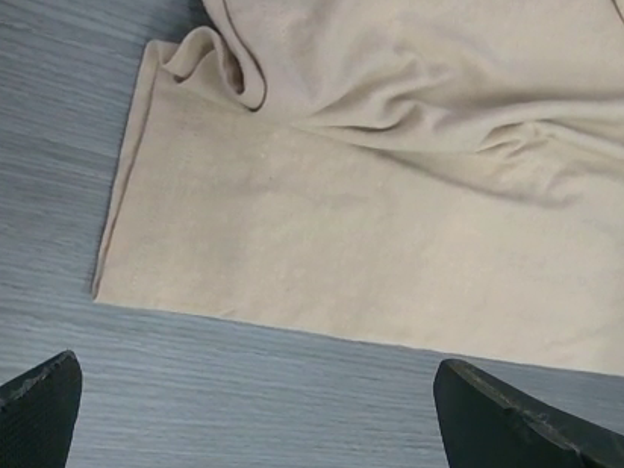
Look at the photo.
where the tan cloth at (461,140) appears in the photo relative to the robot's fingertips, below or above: above
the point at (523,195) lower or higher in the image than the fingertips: higher
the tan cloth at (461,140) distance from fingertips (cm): 18.9
